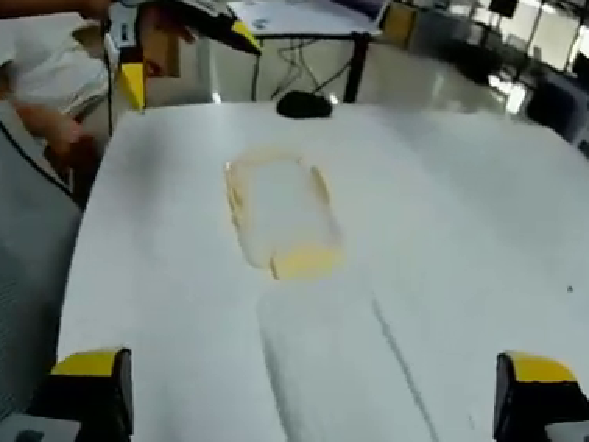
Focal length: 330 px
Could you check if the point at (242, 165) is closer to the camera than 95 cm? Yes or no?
Yes.
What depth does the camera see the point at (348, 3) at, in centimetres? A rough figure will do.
About 61 cm.
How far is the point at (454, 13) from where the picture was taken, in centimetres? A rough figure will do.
About 424 cm.
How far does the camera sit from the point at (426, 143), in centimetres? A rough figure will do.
About 54 cm.
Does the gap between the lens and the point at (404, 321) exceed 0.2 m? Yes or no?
Yes.
